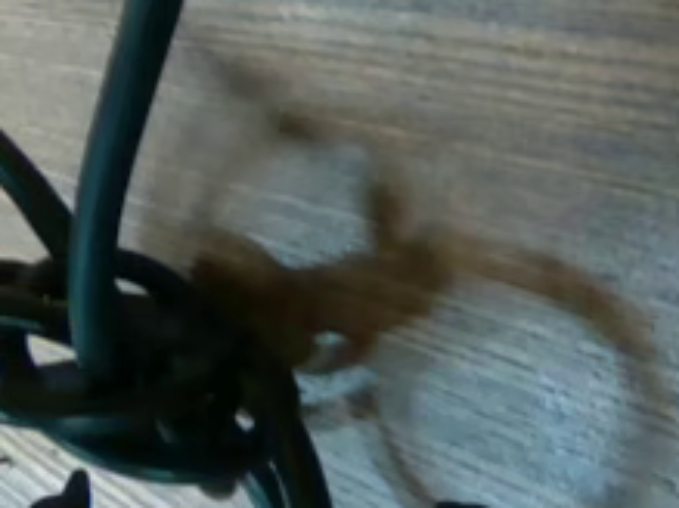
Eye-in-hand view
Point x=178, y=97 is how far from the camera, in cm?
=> 16.9
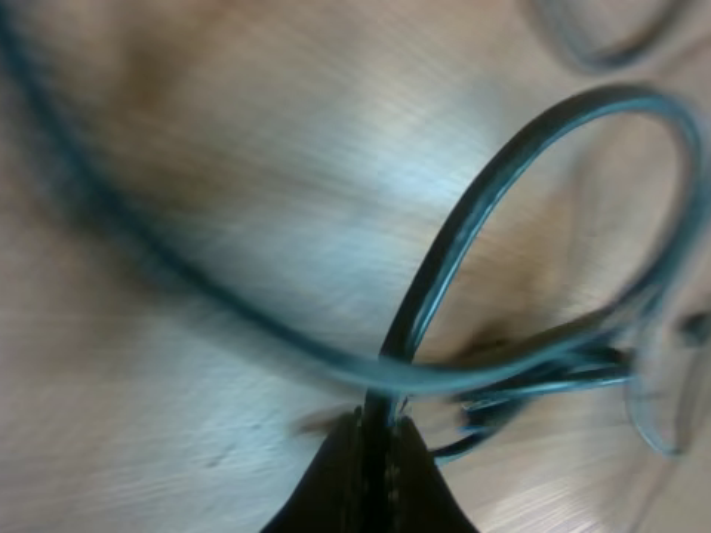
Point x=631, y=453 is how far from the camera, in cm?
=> 51.9
